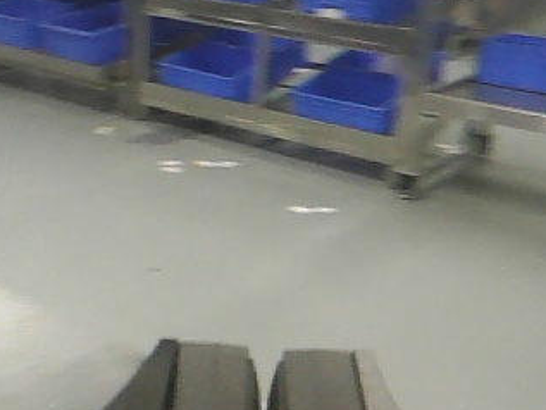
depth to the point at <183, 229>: 8.1 feet
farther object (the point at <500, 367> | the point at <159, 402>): the point at <500, 367>
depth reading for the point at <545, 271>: 7.8 feet
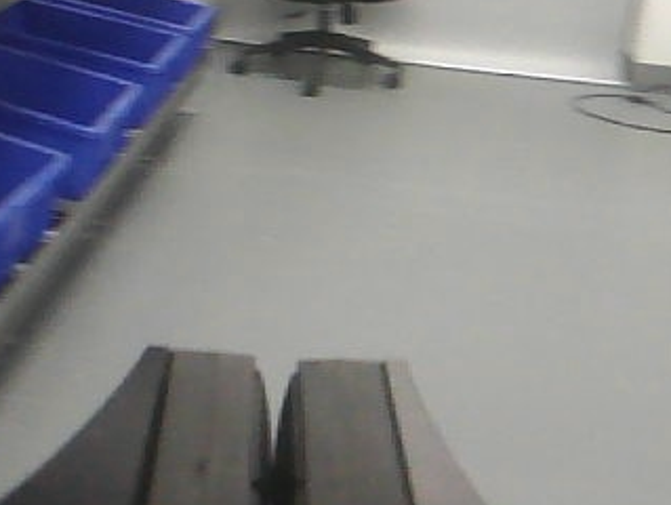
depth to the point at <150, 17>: 8.8 feet
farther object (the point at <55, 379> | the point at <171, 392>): the point at <55, 379>
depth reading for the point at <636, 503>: 5.4 feet
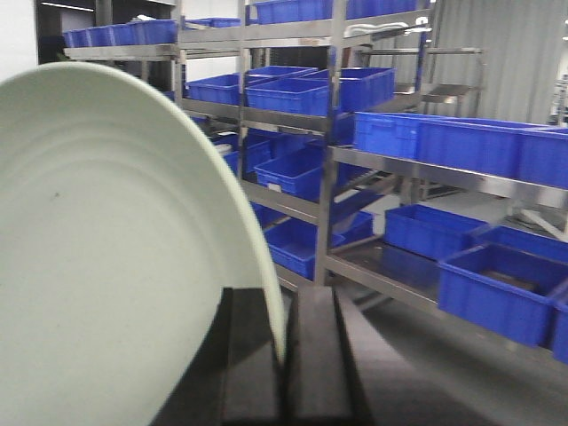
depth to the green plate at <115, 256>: 0.6 feet
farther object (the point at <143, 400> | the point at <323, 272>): the point at <323, 272>
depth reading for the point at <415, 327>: 7.0 feet
